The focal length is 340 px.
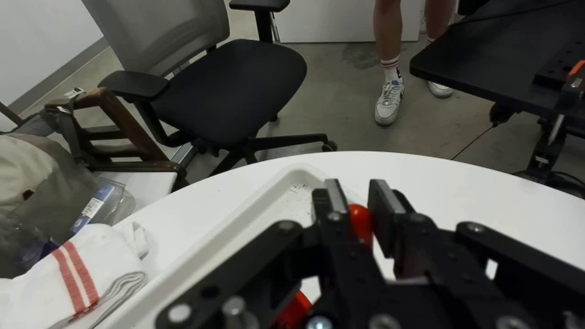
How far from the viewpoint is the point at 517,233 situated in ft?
1.185

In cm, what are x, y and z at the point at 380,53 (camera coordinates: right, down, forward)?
(38.7, -48.7, 146.6)

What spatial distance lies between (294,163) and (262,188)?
84mm

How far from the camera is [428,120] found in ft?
4.984

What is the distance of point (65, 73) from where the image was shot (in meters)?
2.705

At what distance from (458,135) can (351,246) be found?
1.497 meters

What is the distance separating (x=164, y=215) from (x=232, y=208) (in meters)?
0.105

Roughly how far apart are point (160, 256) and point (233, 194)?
126 mm

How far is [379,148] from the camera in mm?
1476

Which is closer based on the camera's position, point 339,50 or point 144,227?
point 144,227

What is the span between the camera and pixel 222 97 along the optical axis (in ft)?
3.440

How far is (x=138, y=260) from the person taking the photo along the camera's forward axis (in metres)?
0.409

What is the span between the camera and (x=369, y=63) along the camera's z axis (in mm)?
1933

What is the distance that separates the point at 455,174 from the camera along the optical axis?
0.428 m

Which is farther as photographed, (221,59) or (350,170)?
(221,59)

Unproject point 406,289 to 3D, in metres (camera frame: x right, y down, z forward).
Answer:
(0.032, 0.035, 0.094)

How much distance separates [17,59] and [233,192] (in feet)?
9.172

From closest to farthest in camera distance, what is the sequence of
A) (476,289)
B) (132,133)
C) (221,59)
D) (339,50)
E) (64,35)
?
(476,289) < (132,133) < (221,59) < (339,50) < (64,35)

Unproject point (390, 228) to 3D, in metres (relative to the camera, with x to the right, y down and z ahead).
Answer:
(0.041, 0.027, 0.140)

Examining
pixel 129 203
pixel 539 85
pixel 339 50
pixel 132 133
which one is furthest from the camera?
pixel 339 50

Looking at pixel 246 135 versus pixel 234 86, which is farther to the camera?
pixel 234 86

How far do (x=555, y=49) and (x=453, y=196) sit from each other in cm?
25.9

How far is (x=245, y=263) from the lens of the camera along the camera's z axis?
0.327 ft
